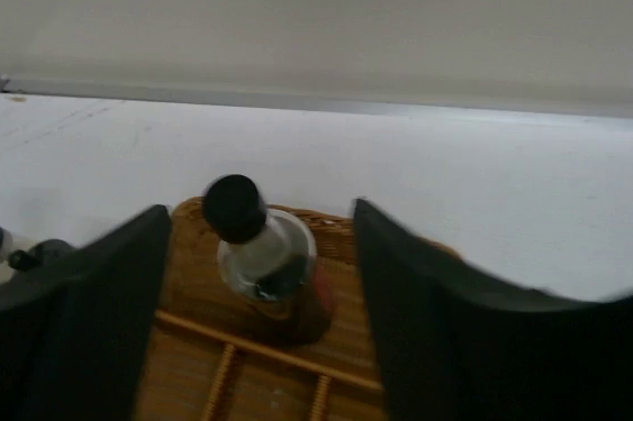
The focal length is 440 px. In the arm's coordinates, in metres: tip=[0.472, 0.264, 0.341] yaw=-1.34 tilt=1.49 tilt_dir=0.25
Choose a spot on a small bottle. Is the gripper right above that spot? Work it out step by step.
Small bottle: pixel (269, 266)
Going straight down, the gripper lands at: (335, 369)
Offset right in the picture ≈ -0.023 m
Offset up in the picture ≈ 0.031 m
Picture right, in the arm's axes = (cos(yaw), sin(yaw)) = (cos(-1.34), sin(-1.34)) = (0.229, -0.973)
Picture up, in the arm's axes = (-sin(yaw), cos(yaw)) = (0.973, 0.229)
Move = offset right × picture right + offset up × picture up = -0.023 × (0.229, -0.973) + 0.031 × (0.973, 0.229) = (0.025, 0.029) m
Target = tip + move = (0.472, 0.264) + (0.025, 0.029) = (0.497, 0.293) m
Distance to move = √(0.025² + 0.029²) = 0.038 m
Lined up (within 0.02 m)? 0.038 ≥ 0.02, so no
